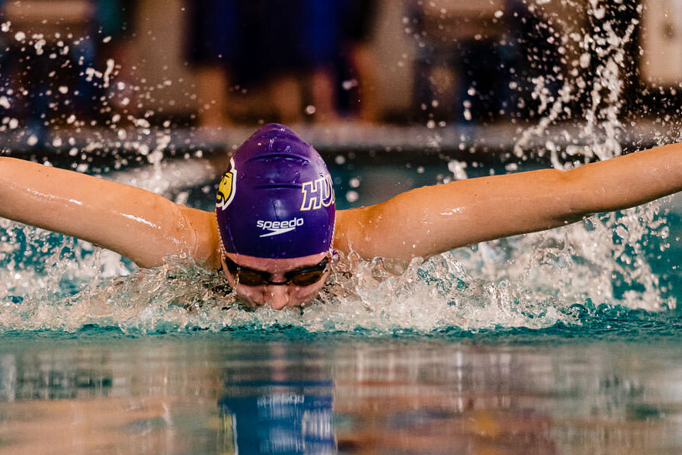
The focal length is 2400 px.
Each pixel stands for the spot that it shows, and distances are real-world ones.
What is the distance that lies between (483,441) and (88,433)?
683 mm

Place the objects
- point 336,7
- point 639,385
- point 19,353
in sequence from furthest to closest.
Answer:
1. point 336,7
2. point 19,353
3. point 639,385

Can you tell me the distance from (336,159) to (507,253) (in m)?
7.25

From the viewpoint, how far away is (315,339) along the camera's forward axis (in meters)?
6.34

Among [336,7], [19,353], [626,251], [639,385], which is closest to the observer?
[639,385]

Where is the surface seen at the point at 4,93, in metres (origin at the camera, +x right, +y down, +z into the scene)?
(-2.91, -1.16, 20.67)

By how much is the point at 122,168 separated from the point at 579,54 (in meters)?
5.39

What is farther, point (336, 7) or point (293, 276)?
point (336, 7)

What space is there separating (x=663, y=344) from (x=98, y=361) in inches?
58.3

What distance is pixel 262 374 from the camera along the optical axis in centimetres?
526

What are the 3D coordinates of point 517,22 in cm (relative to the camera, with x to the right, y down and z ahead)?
(150, -174, 2045)

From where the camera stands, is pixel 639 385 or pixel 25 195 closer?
pixel 639 385

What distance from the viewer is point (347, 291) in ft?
21.6

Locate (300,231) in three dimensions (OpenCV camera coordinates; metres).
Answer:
(-0.10, 0.01, 5.94)

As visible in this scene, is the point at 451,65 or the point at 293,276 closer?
the point at 293,276

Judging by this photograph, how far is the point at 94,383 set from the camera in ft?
16.5

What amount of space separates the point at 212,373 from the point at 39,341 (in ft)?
3.85

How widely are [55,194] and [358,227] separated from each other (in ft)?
2.99

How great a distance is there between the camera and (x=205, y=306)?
6.75 m

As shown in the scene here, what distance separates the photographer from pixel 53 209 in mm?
6075

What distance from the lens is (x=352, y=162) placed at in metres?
17.4

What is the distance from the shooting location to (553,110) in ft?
65.8

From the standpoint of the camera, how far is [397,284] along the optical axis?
260 inches
